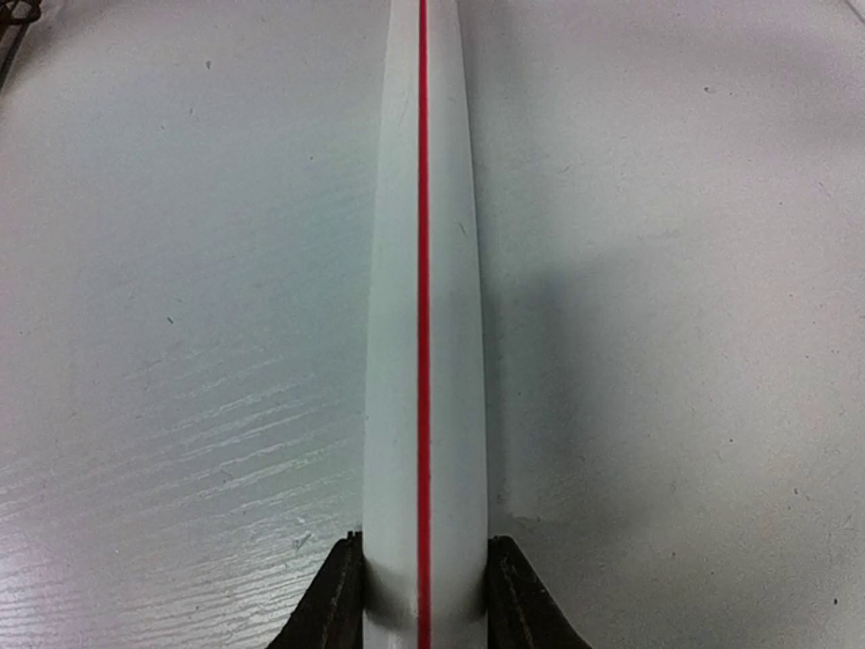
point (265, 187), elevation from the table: 0.0 centimetres.
